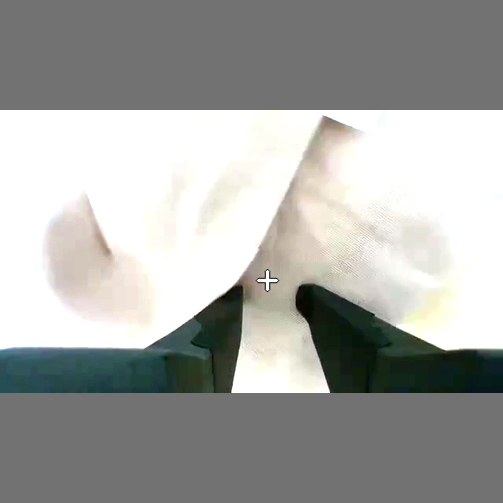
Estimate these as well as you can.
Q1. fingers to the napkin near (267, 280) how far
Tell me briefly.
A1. 11 millimeters.

